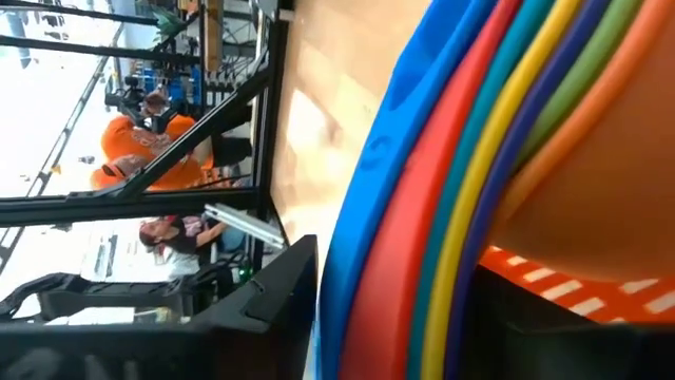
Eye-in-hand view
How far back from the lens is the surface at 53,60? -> 370.7 cm
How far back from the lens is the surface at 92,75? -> 384.3 cm
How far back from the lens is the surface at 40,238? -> 292.6 cm
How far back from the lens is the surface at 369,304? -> 7.1 cm
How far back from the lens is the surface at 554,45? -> 6.2 cm
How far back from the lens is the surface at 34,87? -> 358.4 cm
